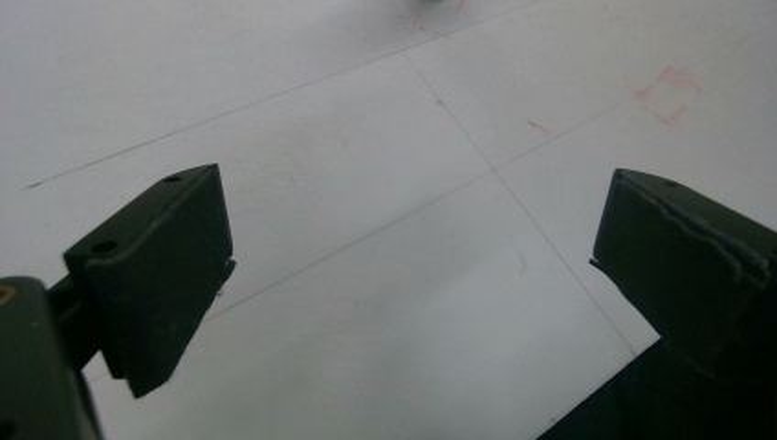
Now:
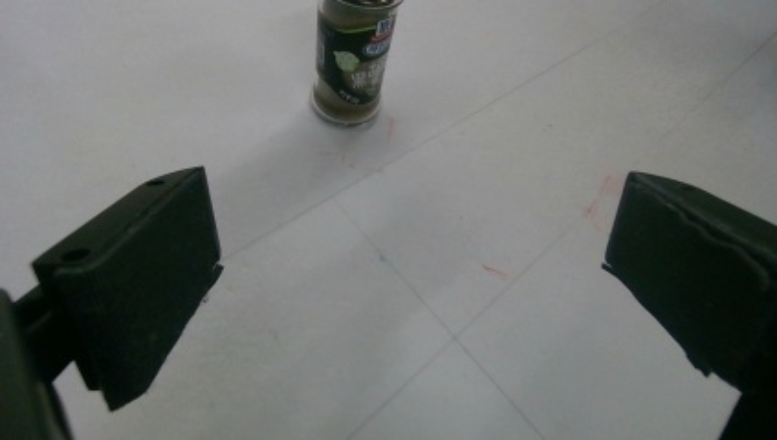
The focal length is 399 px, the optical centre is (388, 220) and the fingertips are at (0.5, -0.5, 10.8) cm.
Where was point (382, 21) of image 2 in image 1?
out of view
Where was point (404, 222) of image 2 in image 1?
[463, 78]
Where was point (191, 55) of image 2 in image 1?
out of view
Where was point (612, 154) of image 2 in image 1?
[679, 49]
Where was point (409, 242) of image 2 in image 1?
[465, 94]
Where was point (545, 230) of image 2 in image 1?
[593, 103]
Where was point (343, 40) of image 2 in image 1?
out of view
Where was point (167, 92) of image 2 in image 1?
out of view
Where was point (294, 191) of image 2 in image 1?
[369, 42]
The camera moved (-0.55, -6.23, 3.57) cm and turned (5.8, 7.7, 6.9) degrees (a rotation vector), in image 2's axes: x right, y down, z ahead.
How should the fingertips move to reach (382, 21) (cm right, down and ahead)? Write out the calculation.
Same point in image 1: out of view, so can't triangulate
Depth by eye ≈ 17.9 cm
Right of the camera = (x - centre x) × depth / focal length = (382 - 388) × 17.9 / 399 = -0.3 cm
Down from the camera = (y - centre y) × depth / focal length = (21 - 220) × 17.9 / 399 = -8.9 cm
From the fingertips = (right, down, depth) - fingertips = (-0.3, -8.9, 17.9) - (0.5, -0.5, 10.8) = (-0.8, -8.4, 7.1) cm
Between the fingers? no
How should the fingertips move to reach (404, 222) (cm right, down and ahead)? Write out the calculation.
Same point in image 1: (463, 78)
Lens distortion: small
With the camera's turn undone = (463, 78) rotated by (-5.8, -7.7, -6.9) degrees = (393, 119)
Disparity in y = 119 - 222 = -103 px
Pixels from centre = 119 - 220 = -101 px
Depth = (focal length × move down - pixels from centre × move ahead) / disparity = (399 × (-6.23) - (-101) × 3.57) / (-103) = (-2485.77 - (-360.57)) / (-103) = -2125.2 / (-103) = 20.6 cm
Right of the camera = (x - centre x) × depth / focal length = (404 - 388) × 20.6 / 399 = 0.8 cm
Down from the camera = (y - centre y) × depth / focal length = (222 - 220) × 20.6 / 399 = 0.1 cm
From the fingertips = (right, down, depth) - fingertips = (0.8, 0.1, 20.6) - (0.5, -0.5, 10.8) = (0.3, 0.6, 9.8) cm
Between the fingers? no
